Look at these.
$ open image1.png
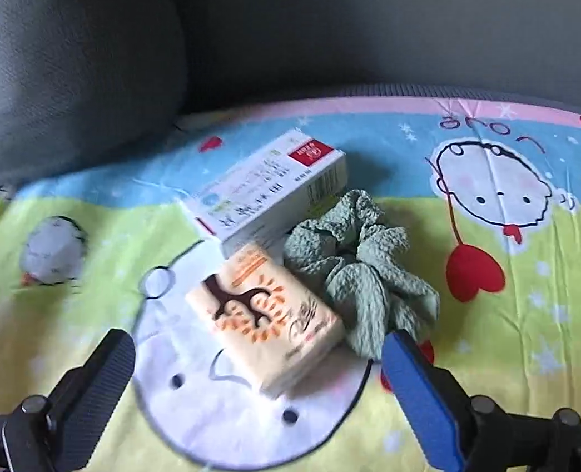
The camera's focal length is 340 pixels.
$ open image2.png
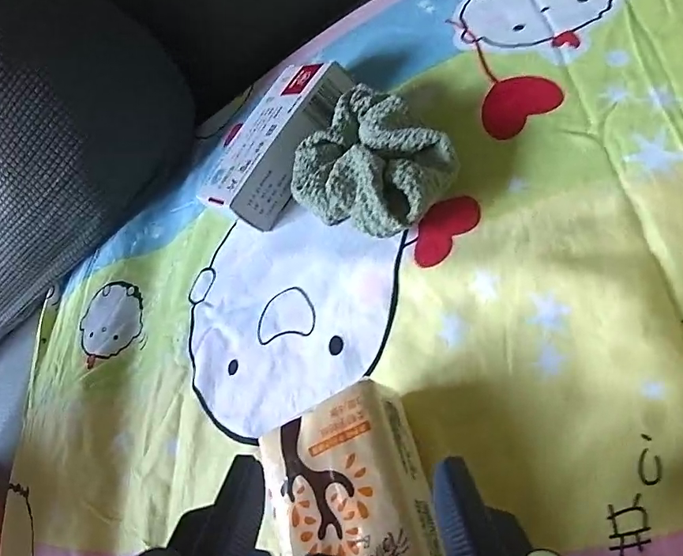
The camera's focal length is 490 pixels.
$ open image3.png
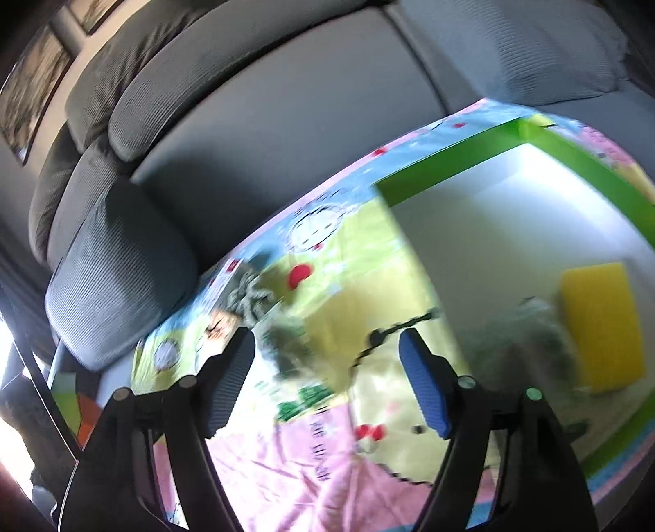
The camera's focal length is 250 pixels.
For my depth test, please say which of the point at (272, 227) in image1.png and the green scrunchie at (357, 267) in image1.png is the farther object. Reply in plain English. Between the point at (272, 227) in image1.png and the green scrunchie at (357, 267) in image1.png, the object deeper in the scene is the point at (272, 227) in image1.png.
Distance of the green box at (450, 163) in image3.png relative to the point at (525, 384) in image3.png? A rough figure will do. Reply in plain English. The point at (525, 384) in image3.png and the green box at (450, 163) in image3.png sit about 200 mm from each other.
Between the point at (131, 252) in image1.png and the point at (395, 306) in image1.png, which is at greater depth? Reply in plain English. Checking the point at (131, 252) in image1.png against the point at (395, 306) in image1.png, the farther from the camera turns out to be the point at (131, 252) in image1.png.
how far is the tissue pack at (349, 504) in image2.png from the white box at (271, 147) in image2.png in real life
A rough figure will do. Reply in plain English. The tissue pack at (349, 504) in image2.png lies at a distance from the white box at (271, 147) in image2.png of about 187 mm.
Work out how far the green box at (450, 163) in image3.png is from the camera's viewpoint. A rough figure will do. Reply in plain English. From the lens, the green box at (450, 163) in image3.png is about 206 mm away.
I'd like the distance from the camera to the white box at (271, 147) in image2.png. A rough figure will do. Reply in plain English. The estimated depth of the white box at (271, 147) in image2.png from the camera is 252 mm.
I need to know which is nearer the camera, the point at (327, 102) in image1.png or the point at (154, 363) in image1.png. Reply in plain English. Looking at the point at (327, 102) in image1.png and the point at (154, 363) in image1.png, what sits nearer the lens is the point at (154, 363) in image1.png.
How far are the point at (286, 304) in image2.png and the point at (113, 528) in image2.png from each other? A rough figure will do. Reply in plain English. The segment joining the point at (286, 304) in image2.png and the point at (113, 528) in image2.png has a length of 185 mm.
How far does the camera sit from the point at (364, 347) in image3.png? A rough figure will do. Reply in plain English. From the lens, the point at (364, 347) in image3.png is about 205 mm away.
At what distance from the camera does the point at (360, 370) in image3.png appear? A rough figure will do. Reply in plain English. The z-distance from the camera to the point at (360, 370) in image3.png is 191 mm.
